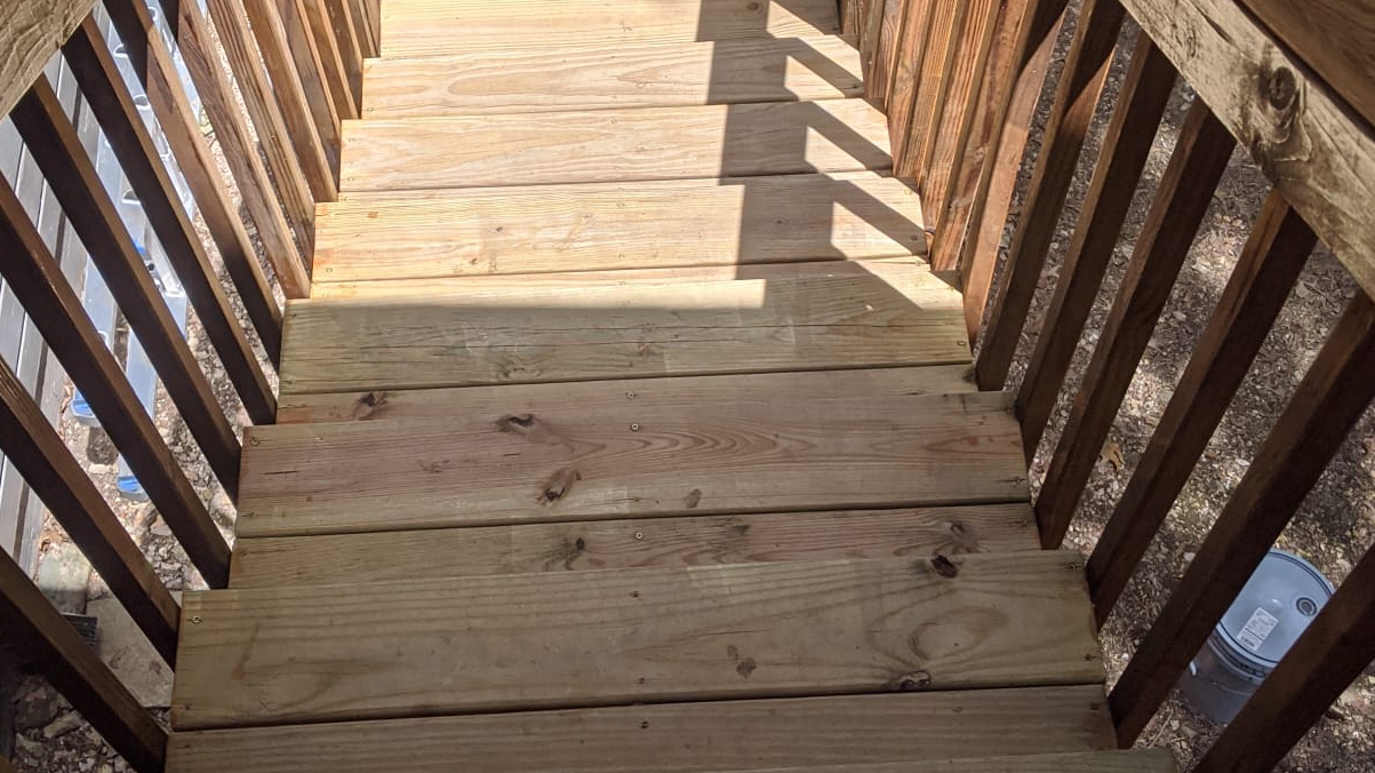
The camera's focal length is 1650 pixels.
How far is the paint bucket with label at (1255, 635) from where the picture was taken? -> 3.09 m.
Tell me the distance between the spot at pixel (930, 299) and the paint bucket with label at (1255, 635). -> 1.24 m.
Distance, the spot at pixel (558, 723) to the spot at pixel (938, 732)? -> 0.41 m.
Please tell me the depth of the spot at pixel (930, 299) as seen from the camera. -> 2.32 m.
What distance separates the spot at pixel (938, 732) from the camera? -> 1.77 m.
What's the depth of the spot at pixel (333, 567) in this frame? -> 1.90 m.
